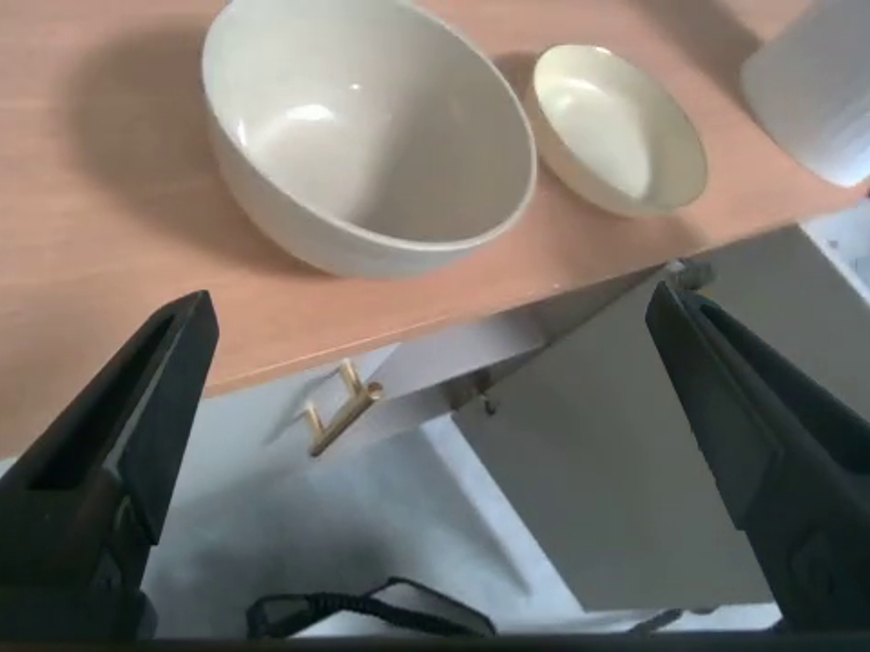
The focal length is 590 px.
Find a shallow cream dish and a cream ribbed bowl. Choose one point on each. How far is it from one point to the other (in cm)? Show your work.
Shallow cream dish: pixel (618, 129), depth: about 43.2 cm
Cream ribbed bowl: pixel (357, 147), depth: about 30.6 cm
Difference in the image plane: about 19.2 cm
Depth difference = 43.2 - 30.6 = 12.6 cm
Total distance = sqrt(difference in the image plane^2 + depth difference^2) = sqrt(19.2^2 + 12.6^2) = 23.0 cm
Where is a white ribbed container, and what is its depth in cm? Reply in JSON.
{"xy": [856, 82], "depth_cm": 47.3}
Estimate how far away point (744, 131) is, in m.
0.515
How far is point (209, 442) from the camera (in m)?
0.411
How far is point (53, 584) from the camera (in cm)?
6.4
